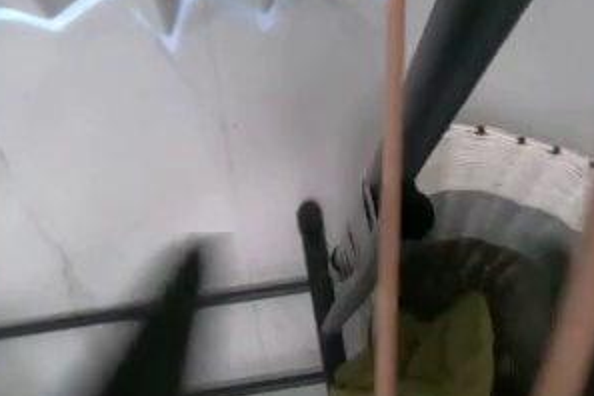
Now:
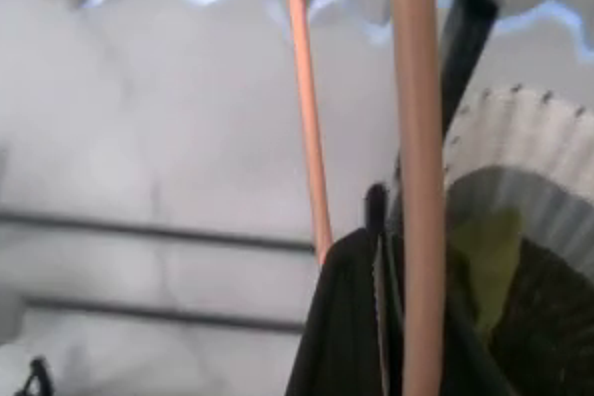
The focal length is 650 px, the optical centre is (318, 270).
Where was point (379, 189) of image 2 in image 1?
[310, 206]
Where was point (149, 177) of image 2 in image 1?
[53, 253]
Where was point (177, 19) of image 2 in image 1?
[30, 57]
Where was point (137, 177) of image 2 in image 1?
[40, 257]
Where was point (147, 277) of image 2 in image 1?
[84, 367]
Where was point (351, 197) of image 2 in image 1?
[281, 218]
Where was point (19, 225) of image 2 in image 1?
out of view
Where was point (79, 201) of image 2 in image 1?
out of view
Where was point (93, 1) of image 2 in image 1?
out of view
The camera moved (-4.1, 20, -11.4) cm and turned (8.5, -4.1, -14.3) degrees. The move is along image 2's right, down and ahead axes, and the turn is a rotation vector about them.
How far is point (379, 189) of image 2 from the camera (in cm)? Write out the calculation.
Same point in image 1: (310, 206)
Lens distortion: small
Without the rotation = (310, 206) rotated by (-8.5, 4.1, 14.3) degrees = (360, 307)
Disparity in y = 307 - 189 = 118 px
Pixels from centre = 307 - 270 = 37 px
Depth = (focal length * move down - pixels from centre * move ahead) / disparity = (650 * 20 - 37 * (-11.4)) / 118 = (13000 - (-421.8)) / 118 = 13421.8 / 118 = 113.7 cm
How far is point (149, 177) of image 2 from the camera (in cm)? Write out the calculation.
Same point in image 1: (53, 253)
Lens distortion: small
Without the rotation = (53, 253) rotated by (-8.5, 4.1, 14.3) degrees = (106, 290)
Disparity in y = 290 - 177 = 113 px
Pixels from centre = 290 - 270 = 20 px
Depth = (focal length * move down - pixels from centre * move ahead) / disparity = (650 * 20 - 20 * (-11.4)) / 113 = (13000 - (-228)) / 113 = 13228 / 113 = 117.1 cm
